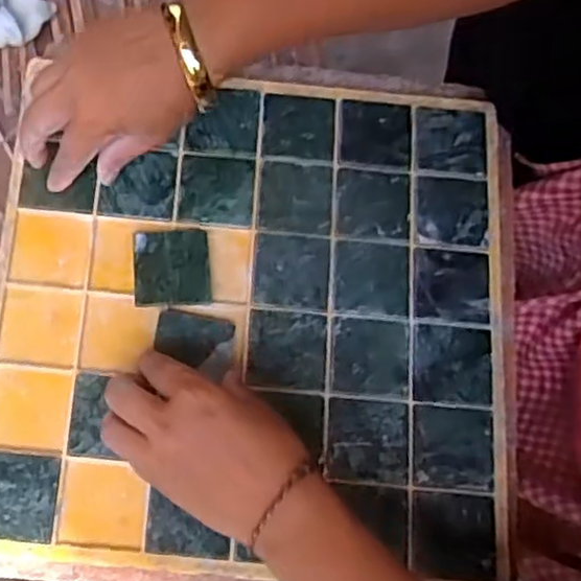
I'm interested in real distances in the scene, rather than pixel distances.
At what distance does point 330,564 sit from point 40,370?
0.21 meters

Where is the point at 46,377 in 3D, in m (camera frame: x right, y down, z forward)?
(-0.151, 0.054, 0.426)

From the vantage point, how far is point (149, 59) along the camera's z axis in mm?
388

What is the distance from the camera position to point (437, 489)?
44.9 centimetres

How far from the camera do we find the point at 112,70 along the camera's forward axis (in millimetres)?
386

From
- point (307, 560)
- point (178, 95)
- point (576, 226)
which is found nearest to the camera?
point (307, 560)

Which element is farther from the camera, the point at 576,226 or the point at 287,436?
the point at 576,226

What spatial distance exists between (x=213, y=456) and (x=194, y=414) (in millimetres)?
23

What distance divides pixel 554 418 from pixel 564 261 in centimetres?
11.8

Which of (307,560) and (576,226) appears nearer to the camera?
(307,560)

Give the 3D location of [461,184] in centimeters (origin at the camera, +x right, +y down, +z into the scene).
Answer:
(11.0, -6.9, 50.9)

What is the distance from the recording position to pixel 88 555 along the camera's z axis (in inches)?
15.92

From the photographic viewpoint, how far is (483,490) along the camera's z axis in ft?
1.48

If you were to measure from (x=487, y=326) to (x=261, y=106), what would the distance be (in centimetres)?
20.7

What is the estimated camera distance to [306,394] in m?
0.45

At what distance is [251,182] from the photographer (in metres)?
0.48

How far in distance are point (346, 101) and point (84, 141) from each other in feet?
0.64

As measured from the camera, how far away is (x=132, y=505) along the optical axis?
420mm

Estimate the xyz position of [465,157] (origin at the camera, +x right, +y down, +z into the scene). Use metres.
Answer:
(0.113, -0.088, 0.516)

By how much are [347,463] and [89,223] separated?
0.22 metres

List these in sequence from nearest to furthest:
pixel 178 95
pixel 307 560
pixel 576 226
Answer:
pixel 307 560 → pixel 178 95 → pixel 576 226

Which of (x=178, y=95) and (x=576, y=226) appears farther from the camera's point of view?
(x=576, y=226)

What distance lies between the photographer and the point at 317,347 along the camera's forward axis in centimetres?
46.2
